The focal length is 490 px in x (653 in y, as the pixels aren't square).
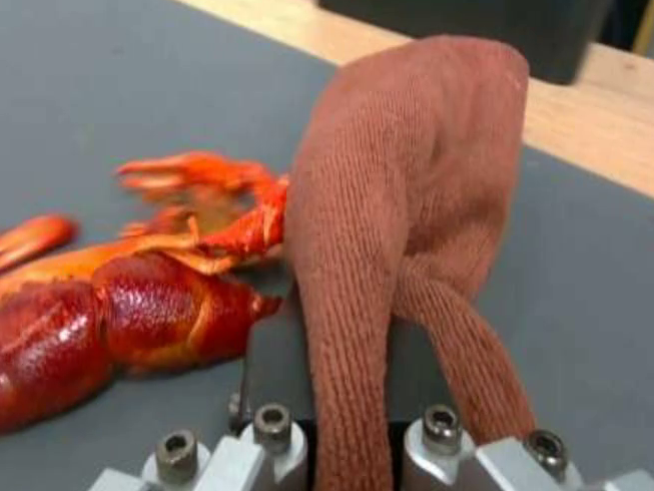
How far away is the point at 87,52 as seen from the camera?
12.20 inches

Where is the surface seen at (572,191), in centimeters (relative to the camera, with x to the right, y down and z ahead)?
(12.7, -2.0, 26.5)

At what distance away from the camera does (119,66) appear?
301 millimetres

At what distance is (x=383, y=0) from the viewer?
0.43 metres

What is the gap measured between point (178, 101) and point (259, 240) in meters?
0.14

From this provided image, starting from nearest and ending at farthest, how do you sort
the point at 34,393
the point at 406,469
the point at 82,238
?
the point at 406,469
the point at 34,393
the point at 82,238

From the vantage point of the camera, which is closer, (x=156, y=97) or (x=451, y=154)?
(x=451, y=154)

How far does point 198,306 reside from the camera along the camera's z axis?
0.14 m

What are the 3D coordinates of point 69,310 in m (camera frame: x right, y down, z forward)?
(-0.071, 0.013, 0.127)

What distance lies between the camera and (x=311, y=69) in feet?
1.11

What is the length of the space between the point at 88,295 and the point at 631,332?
19.0 centimetres

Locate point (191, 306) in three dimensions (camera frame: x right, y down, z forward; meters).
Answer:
(-0.041, 0.014, 0.142)

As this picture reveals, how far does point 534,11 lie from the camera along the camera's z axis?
386 mm

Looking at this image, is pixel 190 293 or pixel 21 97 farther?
pixel 21 97

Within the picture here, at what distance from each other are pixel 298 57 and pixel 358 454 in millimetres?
298

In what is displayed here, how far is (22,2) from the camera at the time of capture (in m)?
0.37

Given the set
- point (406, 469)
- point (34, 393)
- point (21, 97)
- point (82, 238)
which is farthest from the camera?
point (21, 97)

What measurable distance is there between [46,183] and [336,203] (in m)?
0.15

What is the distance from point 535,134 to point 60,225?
273mm

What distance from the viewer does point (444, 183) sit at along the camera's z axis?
14.9 centimetres

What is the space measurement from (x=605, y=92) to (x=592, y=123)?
2.76 inches

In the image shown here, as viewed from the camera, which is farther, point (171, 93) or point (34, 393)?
point (171, 93)

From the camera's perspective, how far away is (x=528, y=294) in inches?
7.71
